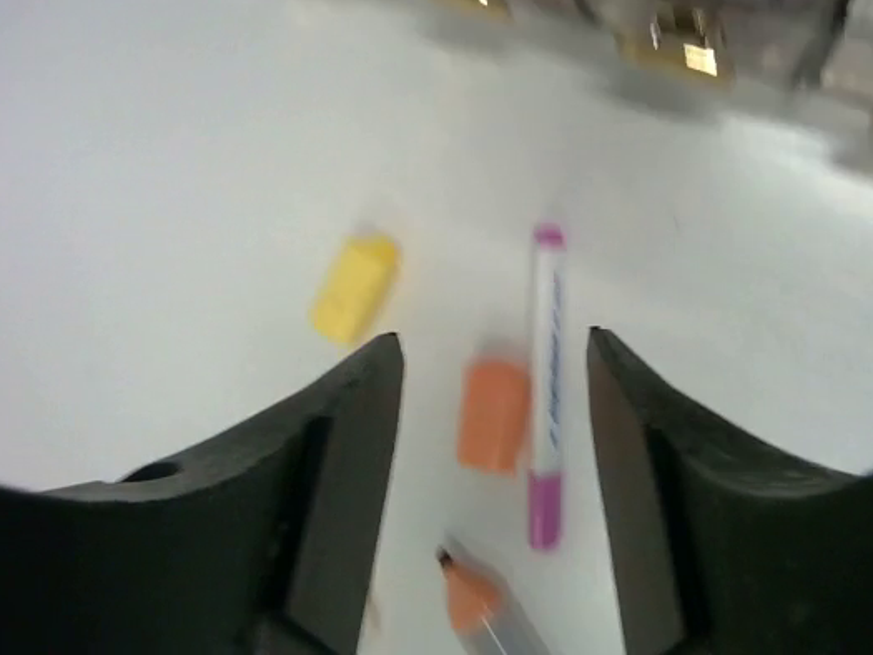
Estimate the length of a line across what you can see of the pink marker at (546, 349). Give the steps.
Actual span ~ 12.3 cm
Endpoints: (544, 549), (548, 225)
Apparent span = sqrt((548 - 544)**2 + (549 - 225)**2) = 324 px
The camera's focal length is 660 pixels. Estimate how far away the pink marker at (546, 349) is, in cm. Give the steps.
Distance = focal length * actual span / apparent span = 660 * 12.3 / 324 = 25.1 cm
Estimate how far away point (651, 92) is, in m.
0.24
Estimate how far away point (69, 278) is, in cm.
32.4
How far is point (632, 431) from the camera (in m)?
0.09
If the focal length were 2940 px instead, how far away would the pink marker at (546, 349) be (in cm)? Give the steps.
Distance = focal length * actual span / apparent span = 2940 * 12.3 / 324 = 111.6 cm
